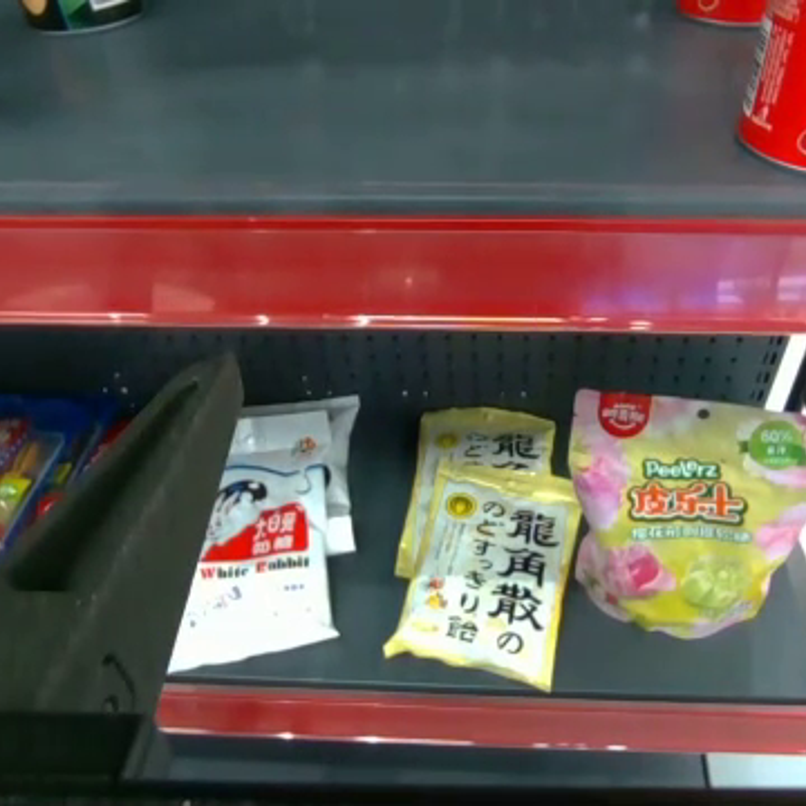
Estimate the camera's range to the white packet seen at 258,601. I need it in m. No need to be exact.
Answer: 0.60 m
Quick check: the yellow packet seen at 502,525 wider than 0.06 m?
Answer: yes
please estimate depth for the yellow packet seen at 502,525
I need it in m. No need to be exact.
Answer: 0.65 m
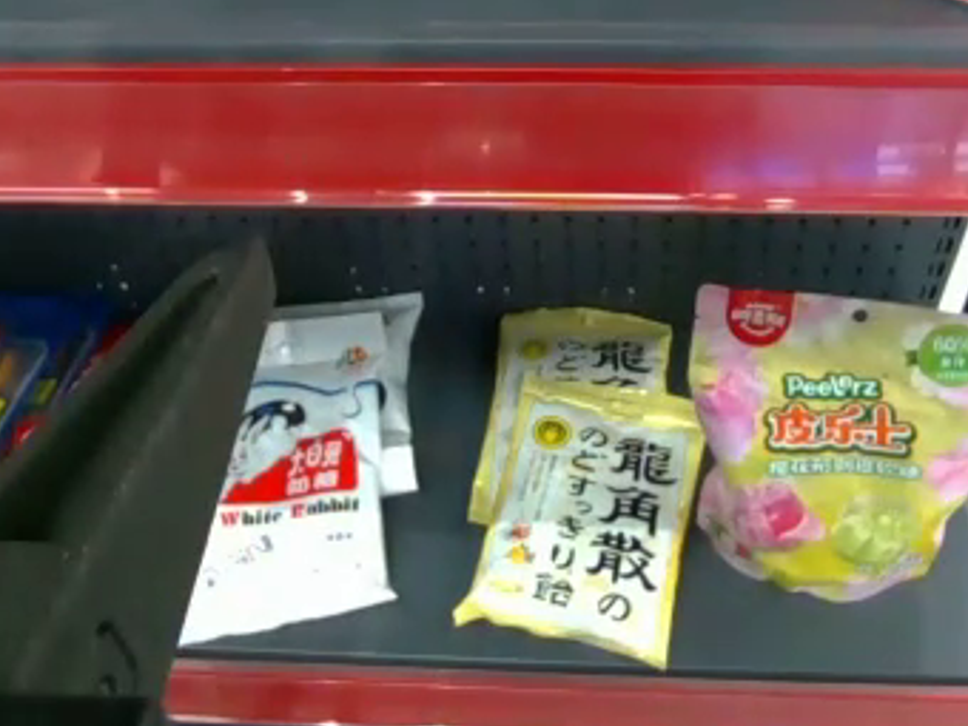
Estimate the camera's range to the white packet seen at 294,553. I need it in m. No need to be exact.
Answer: 0.60 m
please estimate depth for the yellow packet seen at 605,456
I need it in m. No need to be exact.
Answer: 0.65 m
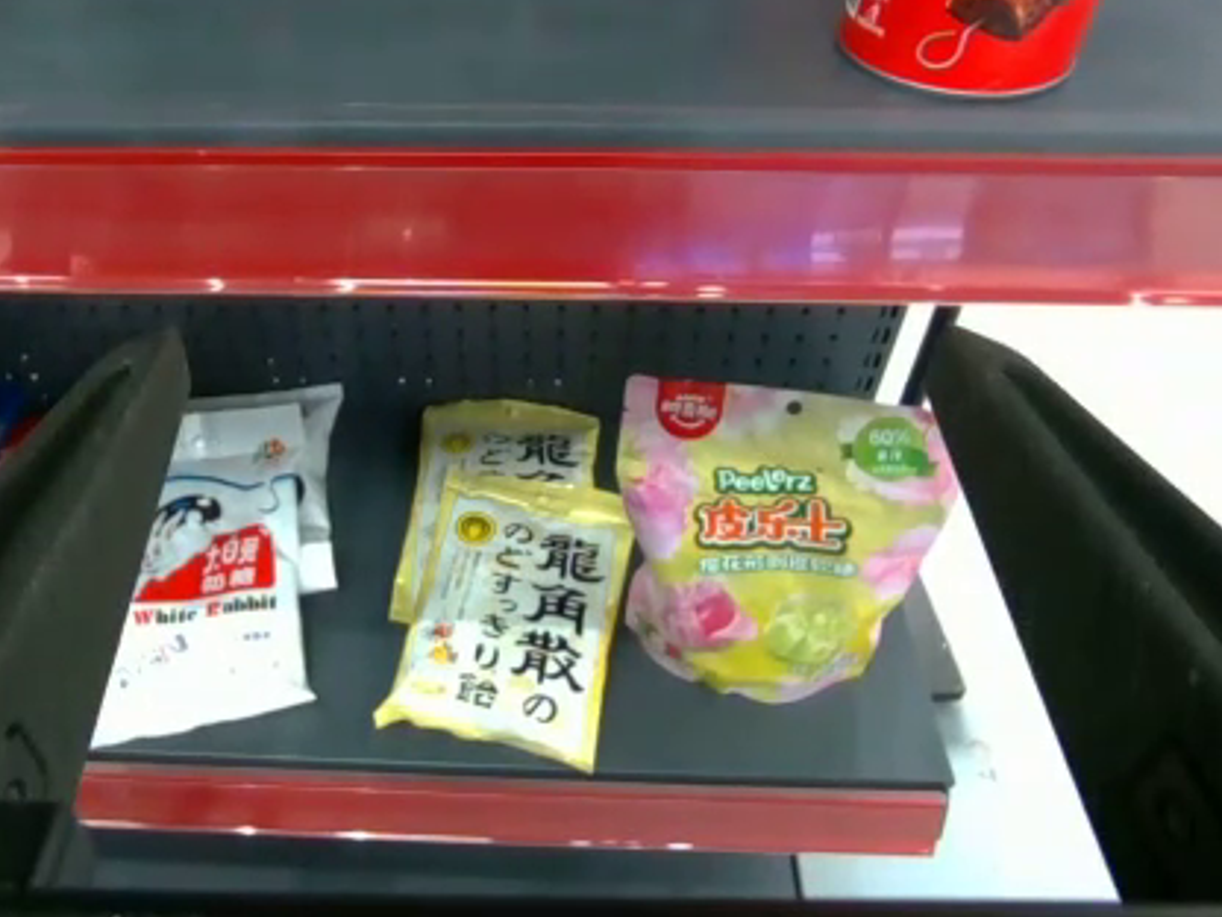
Estimate the camera's range to the white packet seen at 210,648. I need it in m. No need to be exact.
Answer: 0.60 m
please estimate depth for the yellow packet seen at 530,551
I need it in m. No need to be exact.
Answer: 0.65 m
